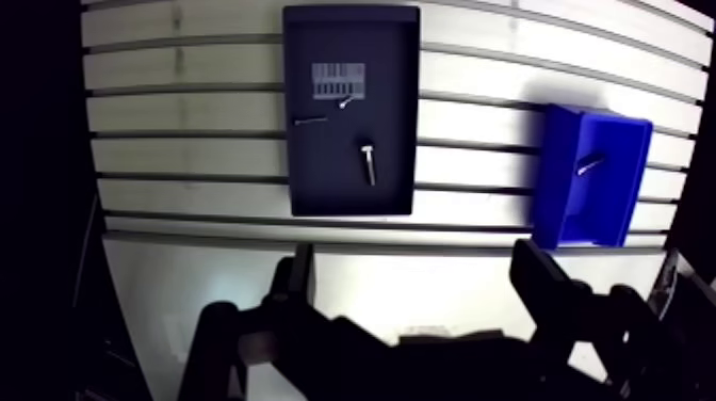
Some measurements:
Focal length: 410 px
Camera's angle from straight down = 22 deg
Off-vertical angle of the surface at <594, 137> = 82 deg
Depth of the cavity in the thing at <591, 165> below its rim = 0.065 meters
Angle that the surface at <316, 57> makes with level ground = 1 deg
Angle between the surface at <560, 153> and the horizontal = 89 deg
